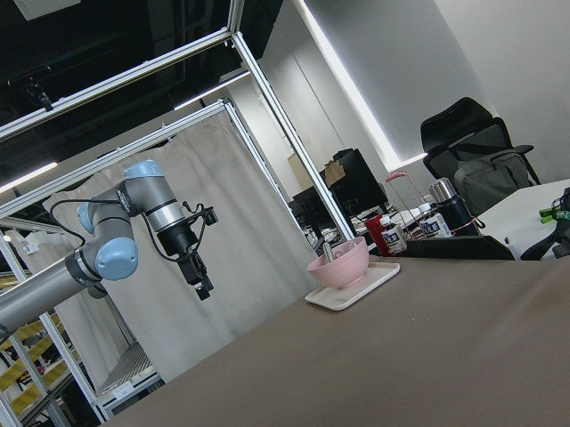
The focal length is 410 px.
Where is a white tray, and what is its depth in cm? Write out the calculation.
Location: (333, 298)
Edge pixels: (317, 304), (399, 266)
Apparent size = sqrt((399 - 317)^2 + (304 - 266)^2) = 90 px
Physical size ≈ 25.8 cm
Distance = focal length * physical size / apparent size = 410 * 25.8 / 90 = 117.5 cm
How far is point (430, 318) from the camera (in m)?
0.732
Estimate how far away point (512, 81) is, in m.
2.861
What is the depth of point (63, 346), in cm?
181.2
